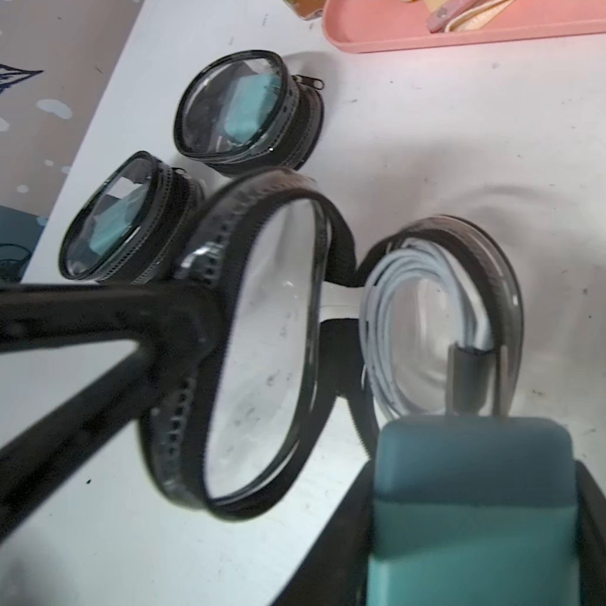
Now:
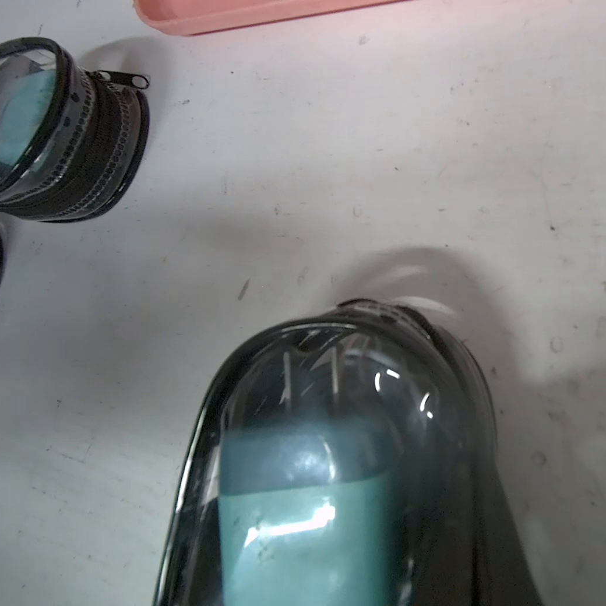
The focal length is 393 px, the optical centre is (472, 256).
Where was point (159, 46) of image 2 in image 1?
[331, 59]
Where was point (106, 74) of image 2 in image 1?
[299, 78]
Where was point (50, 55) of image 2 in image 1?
[266, 63]
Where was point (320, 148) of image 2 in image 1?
[461, 139]
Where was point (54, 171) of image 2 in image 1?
[271, 143]
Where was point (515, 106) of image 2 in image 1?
out of view
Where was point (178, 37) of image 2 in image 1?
[350, 54]
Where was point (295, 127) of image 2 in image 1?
[441, 123]
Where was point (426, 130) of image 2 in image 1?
[542, 130]
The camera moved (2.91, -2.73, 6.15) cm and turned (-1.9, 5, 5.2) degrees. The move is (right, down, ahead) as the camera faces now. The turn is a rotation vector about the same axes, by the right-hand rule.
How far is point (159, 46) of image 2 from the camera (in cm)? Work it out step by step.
In image 1: (331, 59)
Lens distortion: small, but non-square pixels can throw off triangulation
Estimated depth: about 21.1 cm
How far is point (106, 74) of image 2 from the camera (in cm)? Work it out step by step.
In image 1: (299, 78)
Lens distortion: small, but non-square pixels can throw off triangulation
Estimated depth: about 19.9 cm
